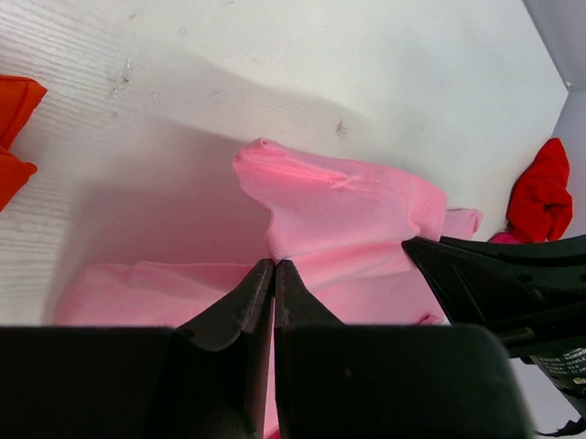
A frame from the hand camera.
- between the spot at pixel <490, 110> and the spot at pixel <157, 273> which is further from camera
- The spot at pixel <490, 110>
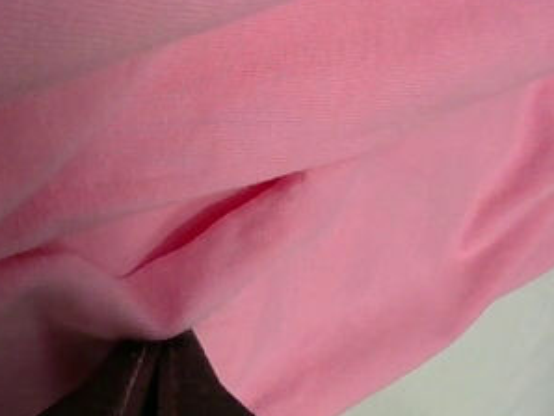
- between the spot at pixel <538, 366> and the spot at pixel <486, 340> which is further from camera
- The spot at pixel <538, 366>
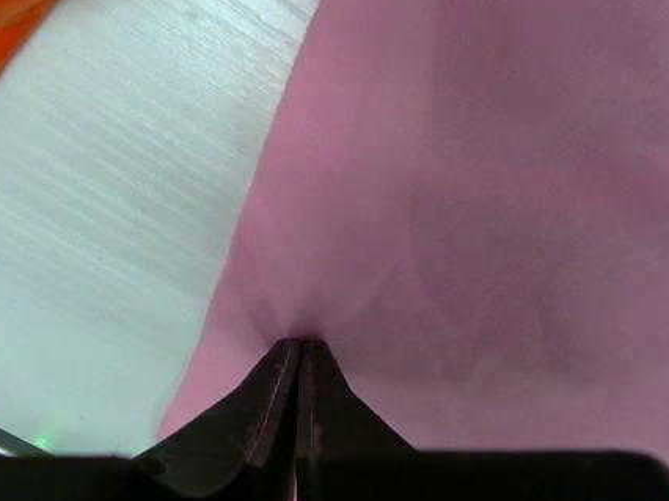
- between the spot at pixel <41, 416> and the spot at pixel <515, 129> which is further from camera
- The spot at pixel <41, 416>
